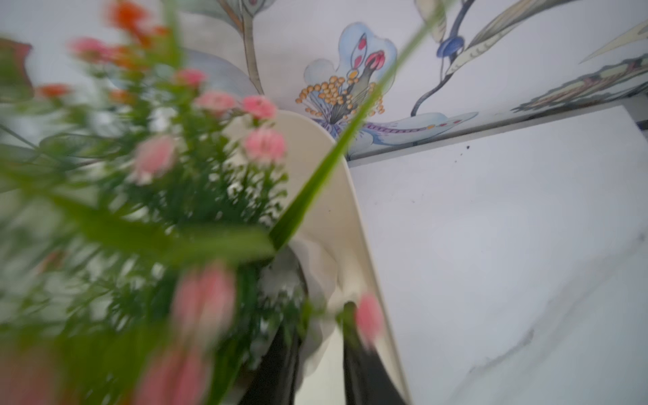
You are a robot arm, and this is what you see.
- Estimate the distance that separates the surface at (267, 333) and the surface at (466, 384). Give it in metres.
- I'd say 0.146 metres.
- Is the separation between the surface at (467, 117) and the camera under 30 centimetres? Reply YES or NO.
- YES.
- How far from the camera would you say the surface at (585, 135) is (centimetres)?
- Approximately 17.2 centimetres.
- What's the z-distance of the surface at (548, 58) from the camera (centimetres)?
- Maybe 14.4 centimetres.
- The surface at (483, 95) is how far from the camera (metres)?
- About 0.165 metres.
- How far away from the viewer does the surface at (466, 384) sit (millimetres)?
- 143 millimetres.
